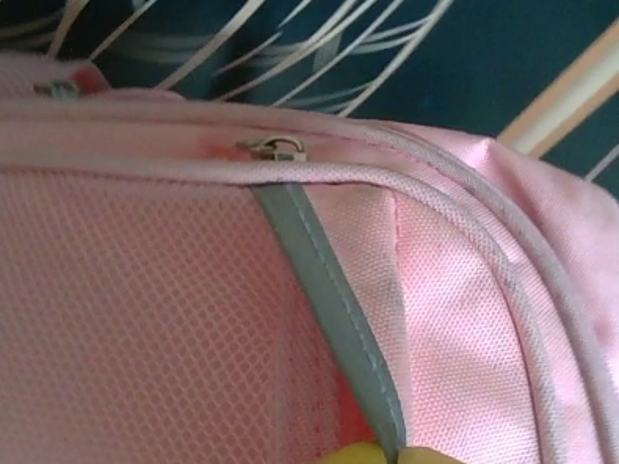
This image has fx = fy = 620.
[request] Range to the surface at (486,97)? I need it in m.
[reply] about 0.340 meters
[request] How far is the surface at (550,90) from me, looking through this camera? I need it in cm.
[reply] about 34.0 centimeters
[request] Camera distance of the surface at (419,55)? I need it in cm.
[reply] about 30.8 centimeters
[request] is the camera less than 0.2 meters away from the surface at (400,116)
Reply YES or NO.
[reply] NO
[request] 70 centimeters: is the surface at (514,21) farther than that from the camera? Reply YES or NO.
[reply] NO
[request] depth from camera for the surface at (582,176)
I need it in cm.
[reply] about 42.0 centimeters
